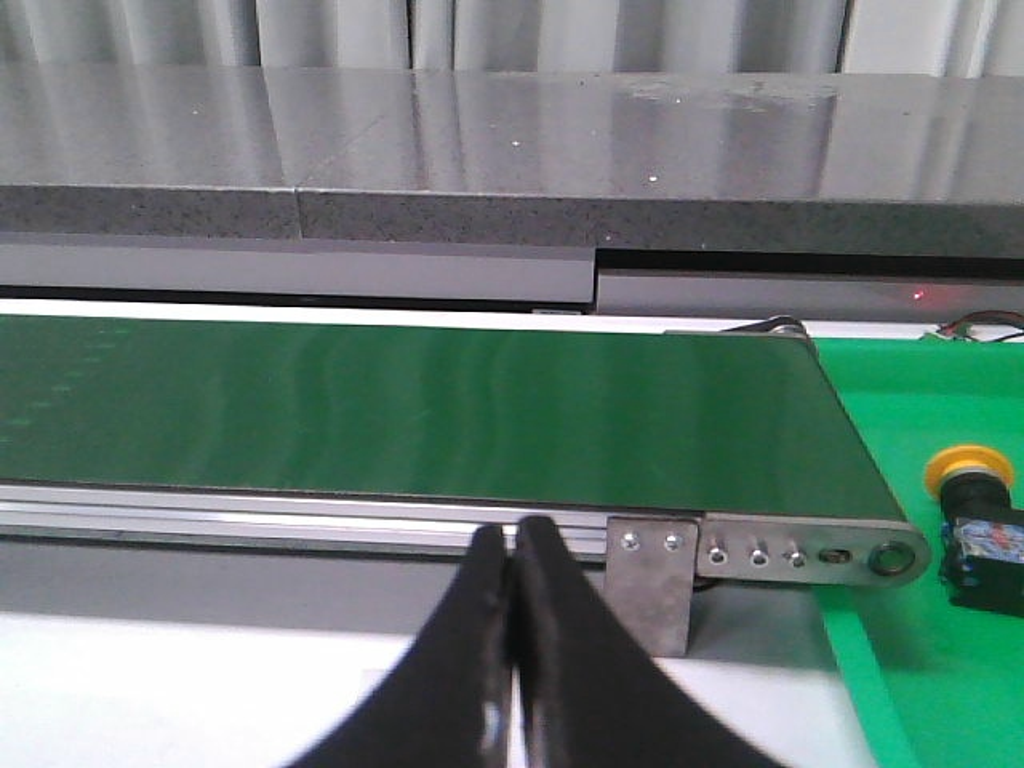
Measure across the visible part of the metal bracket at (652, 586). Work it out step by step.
Physical size ~ 3.2 cm
Edge pixels: (605, 584), (692, 588)
Size in the image = sqrt((692 - 605)**2 + (588 - 584)**2) = 87 px
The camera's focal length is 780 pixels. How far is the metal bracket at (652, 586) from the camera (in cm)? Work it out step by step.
Depth = focal length * physical size / size in the image = 780 * 3.2 / 87 = 28.7 cm
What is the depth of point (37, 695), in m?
0.30
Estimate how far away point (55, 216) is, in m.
0.57
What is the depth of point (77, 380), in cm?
38.0
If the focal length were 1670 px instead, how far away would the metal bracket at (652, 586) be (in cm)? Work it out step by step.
Depth = focal length * physical size / size in the image = 1670 * 3.2 / 87 = 61.4 cm
